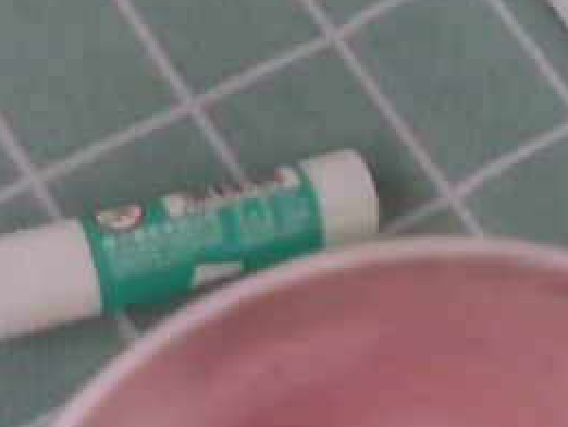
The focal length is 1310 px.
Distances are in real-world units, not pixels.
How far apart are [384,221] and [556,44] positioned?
75mm

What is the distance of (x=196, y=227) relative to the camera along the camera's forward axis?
285mm

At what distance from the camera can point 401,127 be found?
1.078 ft

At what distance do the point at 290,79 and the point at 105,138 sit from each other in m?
0.050

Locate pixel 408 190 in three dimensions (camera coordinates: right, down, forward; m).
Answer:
(0.030, -0.006, 0.321)

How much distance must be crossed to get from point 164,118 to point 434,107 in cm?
6.9

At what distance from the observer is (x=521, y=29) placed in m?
0.349

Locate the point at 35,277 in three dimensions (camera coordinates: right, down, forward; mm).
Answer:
(-51, 13, 273)

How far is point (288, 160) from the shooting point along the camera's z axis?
12.51 inches

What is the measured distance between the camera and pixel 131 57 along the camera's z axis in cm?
32.3

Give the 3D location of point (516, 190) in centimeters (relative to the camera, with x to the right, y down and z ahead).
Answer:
(5.8, -0.6, 32.7)

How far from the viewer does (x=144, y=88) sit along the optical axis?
31.9cm

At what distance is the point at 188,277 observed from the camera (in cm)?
28.5

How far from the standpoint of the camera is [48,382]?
0.279 metres

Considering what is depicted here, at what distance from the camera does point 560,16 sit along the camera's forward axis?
1.158 feet

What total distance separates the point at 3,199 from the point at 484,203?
0.115 m

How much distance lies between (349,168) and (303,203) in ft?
0.052

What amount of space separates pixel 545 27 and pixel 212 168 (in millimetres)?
102
